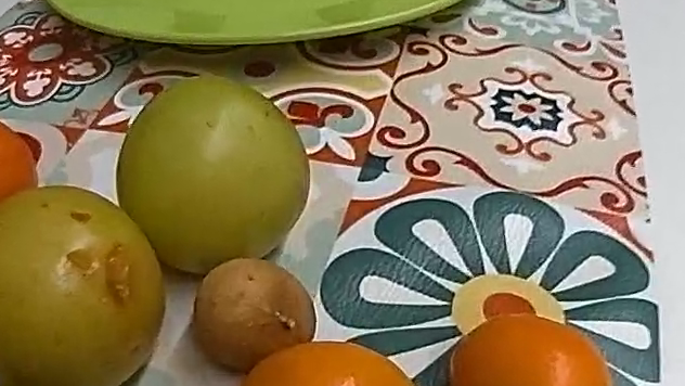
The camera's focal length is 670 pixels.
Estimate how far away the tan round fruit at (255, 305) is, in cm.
15.1
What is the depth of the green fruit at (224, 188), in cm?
16.4
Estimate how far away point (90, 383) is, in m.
0.134
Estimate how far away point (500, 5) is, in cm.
27.6
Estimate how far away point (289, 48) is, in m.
0.253
